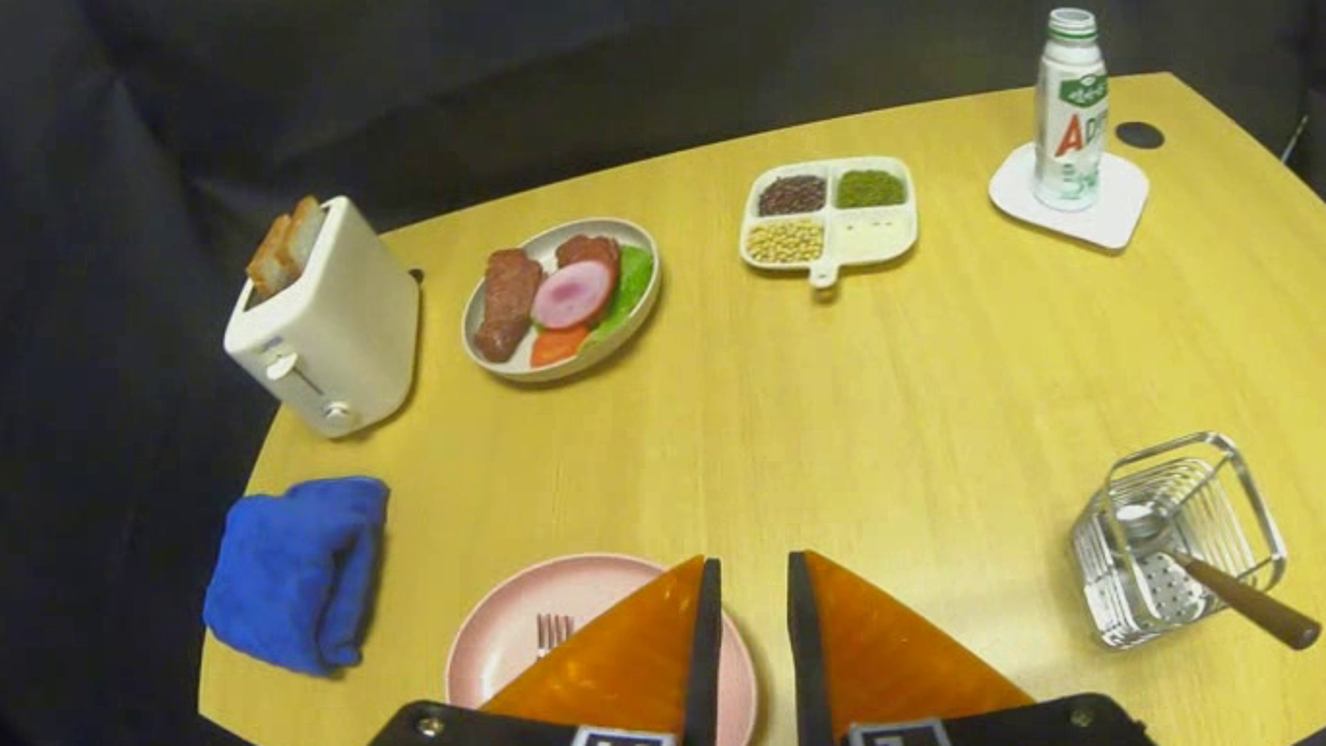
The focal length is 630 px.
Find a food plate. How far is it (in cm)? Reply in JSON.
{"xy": [863, 235], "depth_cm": 53.9}
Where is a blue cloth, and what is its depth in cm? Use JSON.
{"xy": [295, 574], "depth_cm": 30.0}
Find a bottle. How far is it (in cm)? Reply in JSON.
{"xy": [1071, 99], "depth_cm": 43.6}
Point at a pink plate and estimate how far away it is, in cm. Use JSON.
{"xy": [578, 584], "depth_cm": 33.9}
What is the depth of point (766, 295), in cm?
53.1
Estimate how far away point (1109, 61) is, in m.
0.644
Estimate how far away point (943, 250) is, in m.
0.521
